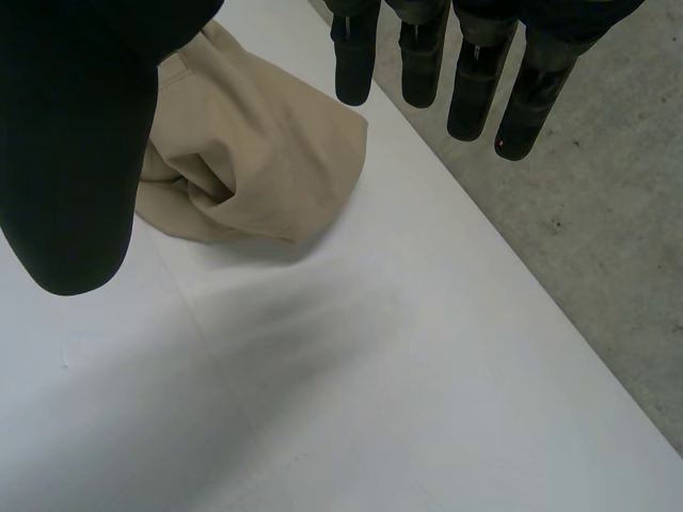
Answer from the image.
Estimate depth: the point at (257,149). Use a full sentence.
The distance from the camera to the point at (257,149) is 367 mm.
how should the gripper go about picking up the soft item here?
pinch a raised fold of the fabric between the thumb and fingers, then lift it slowly so it doesn't slip.
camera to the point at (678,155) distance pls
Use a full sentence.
The z-distance from the camera to the point at (678,155) is 521 mm.
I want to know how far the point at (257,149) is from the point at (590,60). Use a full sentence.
The point at (257,149) and the point at (590,60) sit about 486 mm from each other.
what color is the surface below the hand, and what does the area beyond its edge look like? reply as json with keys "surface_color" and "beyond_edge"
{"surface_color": "white", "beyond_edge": "speckled gray concrete"}
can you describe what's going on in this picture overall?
a black robot hand is reaching in from the top of the view, over a white surface with a crumpled tan piece of fabric on it. the hand casts a soft shadow across the surface. speckled gray concrete shows past the edge on the right.
